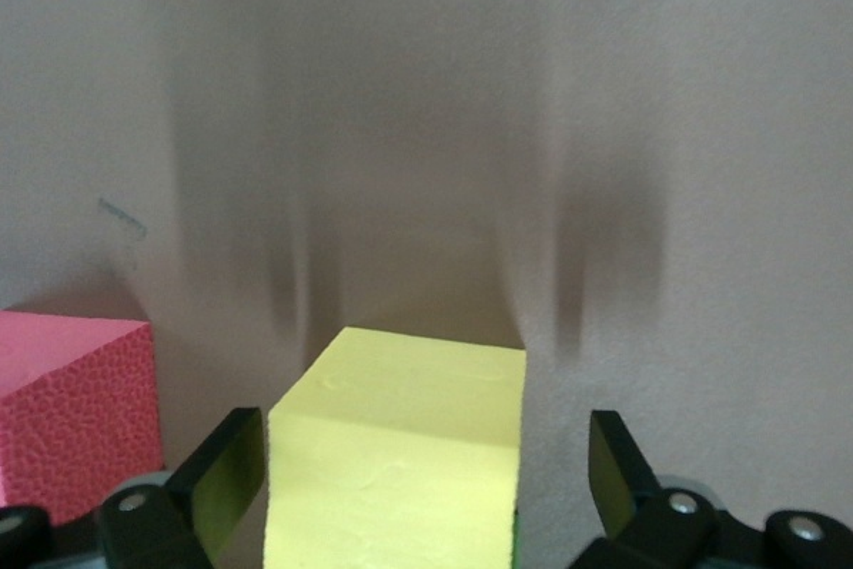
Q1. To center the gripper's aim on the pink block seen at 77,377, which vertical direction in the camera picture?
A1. up

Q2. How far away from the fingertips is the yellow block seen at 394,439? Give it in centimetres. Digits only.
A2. 4

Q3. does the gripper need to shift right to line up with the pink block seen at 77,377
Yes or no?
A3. no

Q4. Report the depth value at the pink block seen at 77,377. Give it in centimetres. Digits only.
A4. 17

